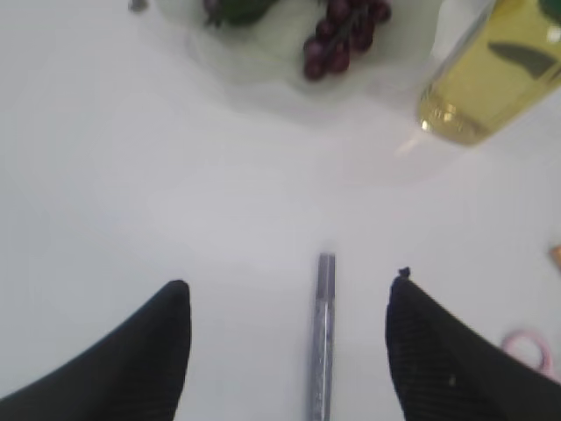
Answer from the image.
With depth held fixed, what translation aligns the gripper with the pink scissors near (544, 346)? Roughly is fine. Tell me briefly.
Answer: Approximately 178 millimeters to the right and 128 millimeters down.
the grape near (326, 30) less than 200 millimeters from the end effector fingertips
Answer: no
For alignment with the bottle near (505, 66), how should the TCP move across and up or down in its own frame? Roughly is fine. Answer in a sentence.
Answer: To line the gripper up with the bottle near (505, 66) in its own frame, it should move 122 millimeters to the right and 56 millimeters up.
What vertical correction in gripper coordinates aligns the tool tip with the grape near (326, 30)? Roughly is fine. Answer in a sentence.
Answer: The gripper's vertical error to the grape near (326, 30), expressed in its own frame, is 76 millimeters up.
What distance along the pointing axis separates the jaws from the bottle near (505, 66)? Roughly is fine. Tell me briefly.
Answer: Close to 156 millimeters.
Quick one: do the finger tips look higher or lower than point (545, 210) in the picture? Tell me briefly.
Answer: In the picture, the finger tips appear lower than point (545, 210).
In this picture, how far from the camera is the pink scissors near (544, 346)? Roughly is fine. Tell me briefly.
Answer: Looks like 299 millimeters.
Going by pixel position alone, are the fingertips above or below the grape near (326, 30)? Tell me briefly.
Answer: The fingertips appear below the grape near (326, 30) in the photo.
